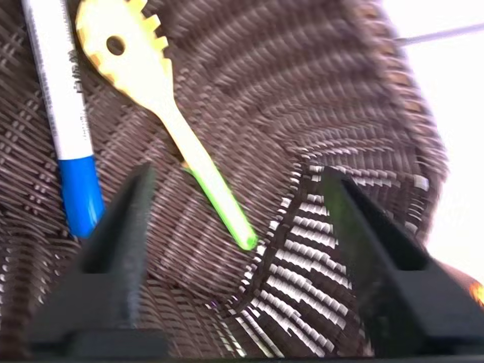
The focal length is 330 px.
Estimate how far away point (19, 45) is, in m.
0.15
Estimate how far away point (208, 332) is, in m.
0.20
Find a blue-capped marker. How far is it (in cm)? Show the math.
Location: (62, 111)
Opposite edges: (48, 120), (85, 112)
Size in the image = sqrt((85 - 48)^2 + (120 - 112)^2) = 38 px
True size ≈ 1.7 cm
Distance from the camera = focal length * true size / size in the image = 330 * 1.7 / 38 = 14.8 cm
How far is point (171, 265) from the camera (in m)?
0.22
